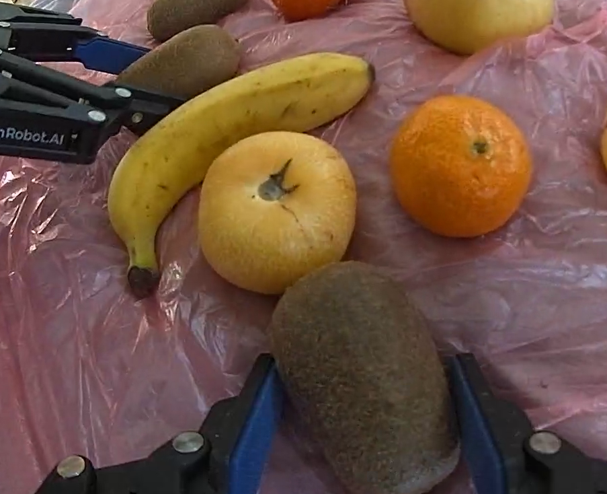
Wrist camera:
the camera and pixel (590, 258) more than 50 mm apart? Answer: Yes
Depth to pixel (278, 332), please. Answer: 114 mm
i need the depth for pixel (179, 83) Answer: 184 mm
Camera distance of pixel (333, 168)? Answer: 121 mm
Guess how far pixel (350, 403) is from the lens. Answer: 97 mm
depth of pixel (392, 29) Answer: 179 mm
What's the range from the camera to pixel (489, 68)? Answer: 141 mm
For the log: distance between pixel (590, 258) and pixel (333, 168)? Answer: 86 mm
